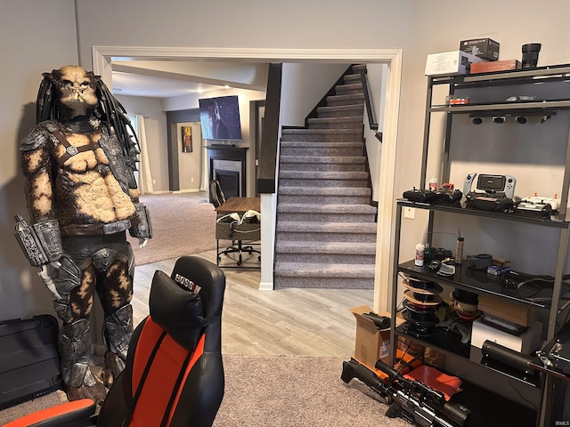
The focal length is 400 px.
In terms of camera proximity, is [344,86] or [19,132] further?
[344,86]

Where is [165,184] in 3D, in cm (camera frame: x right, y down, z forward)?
(-315, -76, 1043)

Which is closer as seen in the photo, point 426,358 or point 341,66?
point 426,358

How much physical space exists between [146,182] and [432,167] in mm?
8863

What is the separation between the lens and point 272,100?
4297 millimetres

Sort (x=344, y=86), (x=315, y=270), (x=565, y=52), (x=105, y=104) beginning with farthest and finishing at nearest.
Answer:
(x=344, y=86) > (x=315, y=270) > (x=105, y=104) > (x=565, y=52)

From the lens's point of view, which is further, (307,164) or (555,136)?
(307,164)

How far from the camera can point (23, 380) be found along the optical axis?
2105 mm

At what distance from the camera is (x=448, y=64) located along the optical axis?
1798 millimetres

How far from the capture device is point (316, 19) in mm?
2316

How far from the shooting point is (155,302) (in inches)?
47.3

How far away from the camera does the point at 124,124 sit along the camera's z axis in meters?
2.23

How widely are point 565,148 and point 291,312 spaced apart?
88.2 inches

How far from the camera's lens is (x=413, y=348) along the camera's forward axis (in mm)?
2393

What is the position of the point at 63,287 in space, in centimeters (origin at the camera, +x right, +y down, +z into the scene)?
(-110, 37, 197)

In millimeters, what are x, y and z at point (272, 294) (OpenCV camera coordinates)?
(-112, 753, 3703)

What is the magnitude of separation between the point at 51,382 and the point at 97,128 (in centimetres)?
140

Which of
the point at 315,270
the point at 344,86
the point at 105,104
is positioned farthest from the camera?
the point at 344,86

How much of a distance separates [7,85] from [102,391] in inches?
68.0

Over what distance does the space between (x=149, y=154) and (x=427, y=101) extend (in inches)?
353

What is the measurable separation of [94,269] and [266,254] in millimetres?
1854

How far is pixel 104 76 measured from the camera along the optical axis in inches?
94.2

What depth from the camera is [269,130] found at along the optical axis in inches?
161
